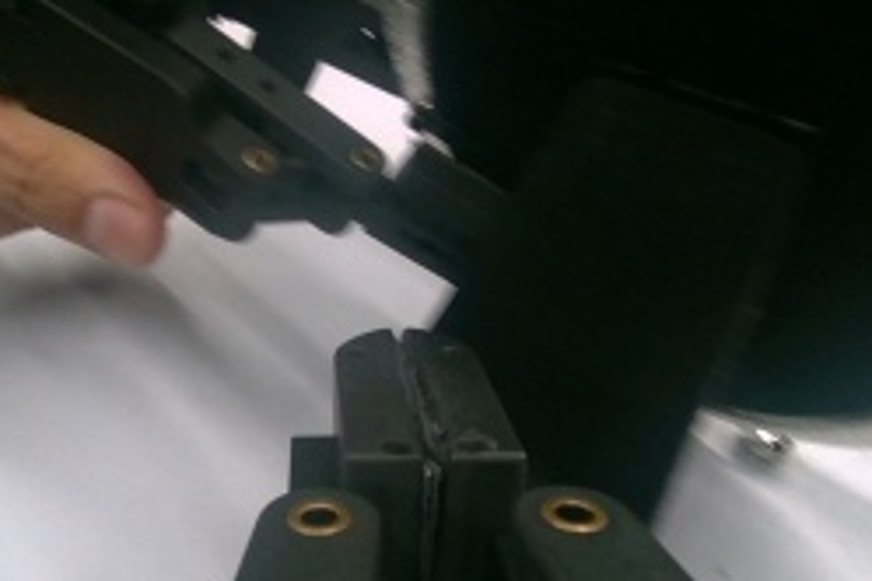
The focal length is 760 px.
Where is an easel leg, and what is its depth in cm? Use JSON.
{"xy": [625, 313], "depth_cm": 12.4}
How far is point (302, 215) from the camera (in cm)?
15.6
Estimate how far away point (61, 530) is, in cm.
19.2
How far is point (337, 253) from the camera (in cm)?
26.3
